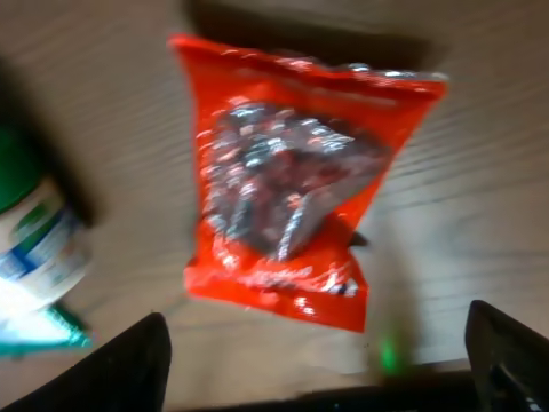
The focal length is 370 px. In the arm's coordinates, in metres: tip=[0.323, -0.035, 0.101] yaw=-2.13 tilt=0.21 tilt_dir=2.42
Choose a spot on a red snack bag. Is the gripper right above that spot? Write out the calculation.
Red snack bag: at (305, 125)
Going straight down, the gripper lands at: (316, 169)
Gap right in the image ≈ -0.004 m
Gap up in the image ≈ 0.018 m
Image right, in the arm's axes = (cos(yaw), sin(yaw)) = (cos(-2.13), sin(-2.13)) = (-0.531, -0.848)
Image up, in the arm's axes = (-sin(yaw), cos(yaw)) = (0.848, -0.531)
Move = gap right · image right + gap up · image up = -0.004 · (-0.531, -0.848) + 0.018 · (0.848, -0.531) = (0.017, -0.006) m
New position = tip + move = (0.323, -0.035) + (0.017, -0.006) = (0.340, -0.041) m
Distance to move = √(0.017² + (-0.006)²) = 0.018 m
Lined up (within 0.02 m)? 0.018 < 0.02, so yes
